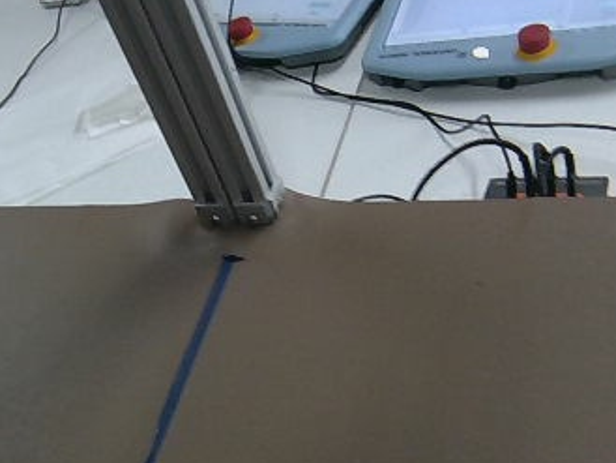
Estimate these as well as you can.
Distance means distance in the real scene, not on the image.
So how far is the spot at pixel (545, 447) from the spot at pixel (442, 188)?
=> Around 0.342m
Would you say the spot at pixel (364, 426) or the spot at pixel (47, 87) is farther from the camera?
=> The spot at pixel (47, 87)
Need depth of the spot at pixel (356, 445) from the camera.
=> Around 0.516m
